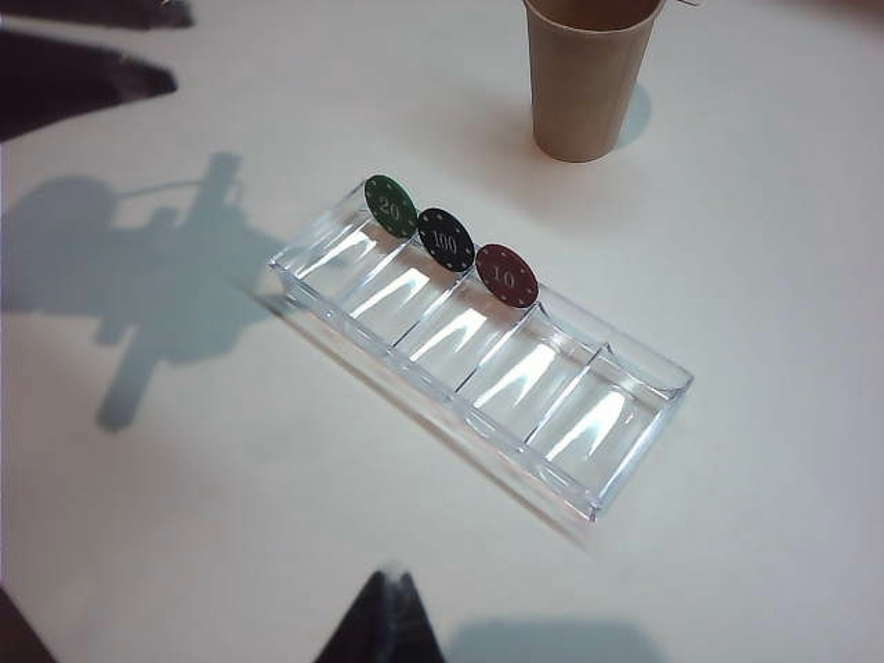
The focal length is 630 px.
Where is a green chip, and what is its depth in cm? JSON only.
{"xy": [391, 206], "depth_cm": 34.6}
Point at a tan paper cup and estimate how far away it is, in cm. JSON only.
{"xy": [587, 44], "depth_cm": 30.8}
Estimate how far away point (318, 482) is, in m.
0.291
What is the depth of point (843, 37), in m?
0.429
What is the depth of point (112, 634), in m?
0.264
